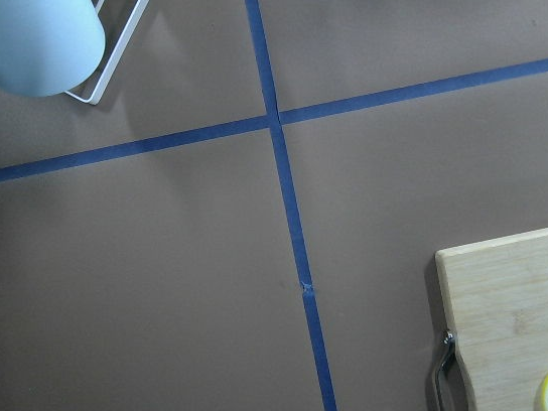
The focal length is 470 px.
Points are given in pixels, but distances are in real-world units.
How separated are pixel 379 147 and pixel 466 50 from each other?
0.320 feet

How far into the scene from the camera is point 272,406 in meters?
0.375

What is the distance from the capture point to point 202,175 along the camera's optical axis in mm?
364

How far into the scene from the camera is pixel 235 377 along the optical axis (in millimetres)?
373

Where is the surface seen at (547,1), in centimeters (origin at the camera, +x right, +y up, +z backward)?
(20.6, 15.3, -35.4)

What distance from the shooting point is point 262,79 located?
0.359 metres

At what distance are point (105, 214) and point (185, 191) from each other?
0.066 metres

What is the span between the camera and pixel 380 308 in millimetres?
369

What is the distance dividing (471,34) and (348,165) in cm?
13.5

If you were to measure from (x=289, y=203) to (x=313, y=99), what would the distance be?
0.082 meters

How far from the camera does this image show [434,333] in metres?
0.370

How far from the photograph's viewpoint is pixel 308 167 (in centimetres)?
36.3

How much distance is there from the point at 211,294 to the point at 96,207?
0.370ft

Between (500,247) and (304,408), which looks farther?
(304,408)

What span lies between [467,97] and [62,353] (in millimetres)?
375

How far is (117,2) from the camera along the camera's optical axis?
35.4 cm

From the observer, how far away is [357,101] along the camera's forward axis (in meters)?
0.360

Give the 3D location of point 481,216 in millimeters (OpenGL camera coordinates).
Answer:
(161, -8, -364)

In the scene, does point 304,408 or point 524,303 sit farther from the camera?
point 304,408

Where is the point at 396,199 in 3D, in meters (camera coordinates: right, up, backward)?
(0.095, 0.004, -0.364)
